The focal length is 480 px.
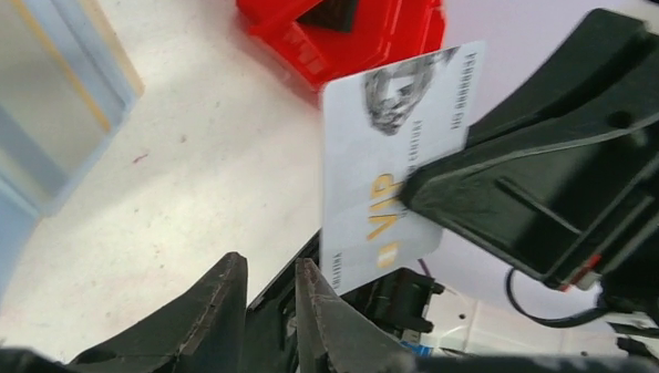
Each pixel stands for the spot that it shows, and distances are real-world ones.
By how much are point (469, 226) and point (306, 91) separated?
333 millimetres

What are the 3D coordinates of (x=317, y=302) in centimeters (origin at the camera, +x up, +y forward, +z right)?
(-2.5, 10.1, -0.3)

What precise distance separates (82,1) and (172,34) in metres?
0.072

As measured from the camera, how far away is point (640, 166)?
0.600ft

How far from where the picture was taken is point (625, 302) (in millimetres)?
282

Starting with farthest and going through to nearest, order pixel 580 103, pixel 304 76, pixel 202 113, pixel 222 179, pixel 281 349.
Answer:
1. pixel 281 349
2. pixel 304 76
3. pixel 222 179
4. pixel 202 113
5. pixel 580 103

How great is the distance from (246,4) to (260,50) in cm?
5.4

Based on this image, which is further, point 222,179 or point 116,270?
point 222,179

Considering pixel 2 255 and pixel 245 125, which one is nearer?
pixel 2 255

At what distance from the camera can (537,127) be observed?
17.4cm

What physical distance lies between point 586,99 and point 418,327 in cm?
39.0

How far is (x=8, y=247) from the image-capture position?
0.643 feet

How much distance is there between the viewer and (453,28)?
0.714 m

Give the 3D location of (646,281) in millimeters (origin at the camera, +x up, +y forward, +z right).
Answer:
(-53, 277, 174)

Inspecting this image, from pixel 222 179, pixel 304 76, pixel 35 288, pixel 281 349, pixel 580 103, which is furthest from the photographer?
pixel 281 349

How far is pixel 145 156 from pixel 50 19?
0.101 metres

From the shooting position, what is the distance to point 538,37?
67.8cm

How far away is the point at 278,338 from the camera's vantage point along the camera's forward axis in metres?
0.534

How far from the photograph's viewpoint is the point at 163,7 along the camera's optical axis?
277 mm

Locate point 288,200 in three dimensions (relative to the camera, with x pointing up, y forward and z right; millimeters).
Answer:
(-15, 495, -43)

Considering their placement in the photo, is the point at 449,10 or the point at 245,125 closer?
the point at 245,125

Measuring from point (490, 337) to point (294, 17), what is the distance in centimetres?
39.1

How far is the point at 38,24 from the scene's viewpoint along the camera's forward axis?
19.6cm
